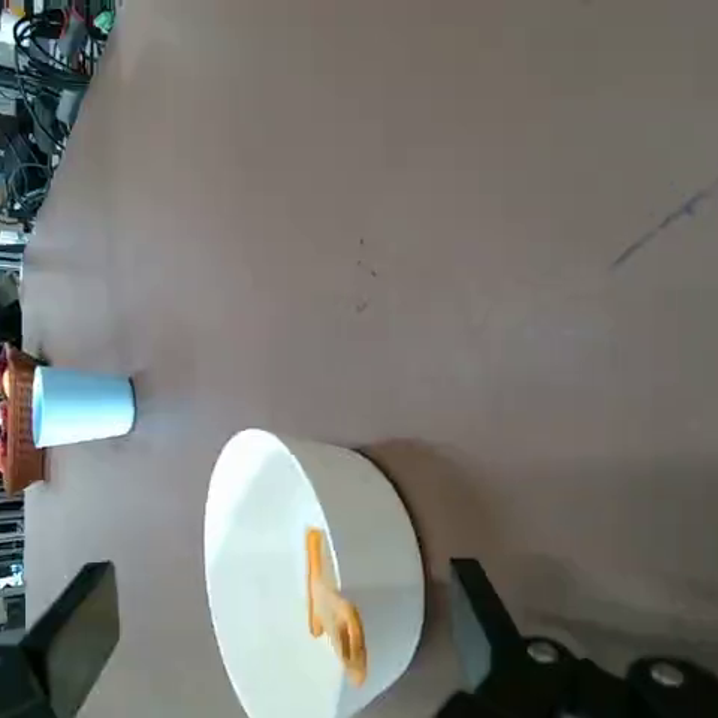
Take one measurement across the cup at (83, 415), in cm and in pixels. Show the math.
Real span ≈ 6.4 cm
Endpoints: (83, 371), (83, 440)
Apparent span = 440 - 371 = 69 px
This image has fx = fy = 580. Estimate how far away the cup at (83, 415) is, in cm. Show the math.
Depth = focal length · real span / apparent span = 580 · 6.4 / 69 = 53.8 cm
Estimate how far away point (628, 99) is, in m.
0.151
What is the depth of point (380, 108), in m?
0.241
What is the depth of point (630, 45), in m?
0.151
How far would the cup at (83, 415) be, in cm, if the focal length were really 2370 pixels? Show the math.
Depth = focal length · real span / apparent span = 2370 · 6.4 / 69 = 219.8 cm
